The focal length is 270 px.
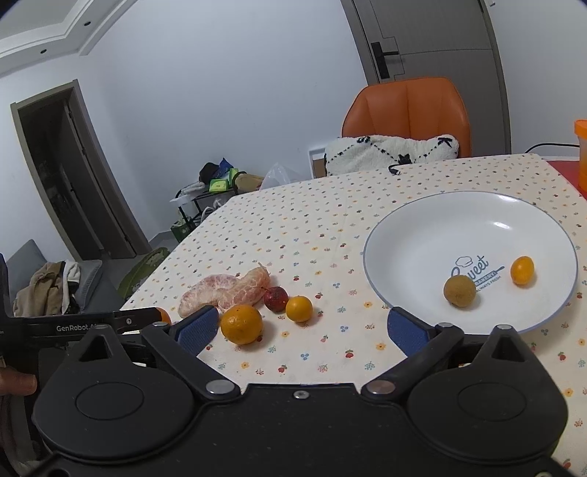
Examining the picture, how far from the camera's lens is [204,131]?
1.899 m

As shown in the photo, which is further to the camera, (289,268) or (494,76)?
(494,76)

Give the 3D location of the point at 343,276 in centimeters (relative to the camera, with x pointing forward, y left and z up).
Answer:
(28.8, -4.4, -3.6)

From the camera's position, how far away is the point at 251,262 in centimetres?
37.2

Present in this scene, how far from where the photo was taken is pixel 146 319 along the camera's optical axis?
0.701 ft

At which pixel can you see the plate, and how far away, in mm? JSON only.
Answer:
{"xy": [403, 235], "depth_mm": 279}

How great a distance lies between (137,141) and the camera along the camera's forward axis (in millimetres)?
2101

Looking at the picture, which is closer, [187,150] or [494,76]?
[494,76]

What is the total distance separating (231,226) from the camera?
0.503 metres

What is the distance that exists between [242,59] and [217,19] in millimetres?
391

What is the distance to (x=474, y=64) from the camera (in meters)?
1.122

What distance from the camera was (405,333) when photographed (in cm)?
10.6

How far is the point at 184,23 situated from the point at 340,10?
1140mm

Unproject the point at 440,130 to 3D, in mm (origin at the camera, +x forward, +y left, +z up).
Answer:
(756, -451, 364)

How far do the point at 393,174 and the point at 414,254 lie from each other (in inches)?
10.35

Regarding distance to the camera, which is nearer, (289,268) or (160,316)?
(160,316)

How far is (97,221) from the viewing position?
2548 mm

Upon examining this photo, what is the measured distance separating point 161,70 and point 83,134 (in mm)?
1097
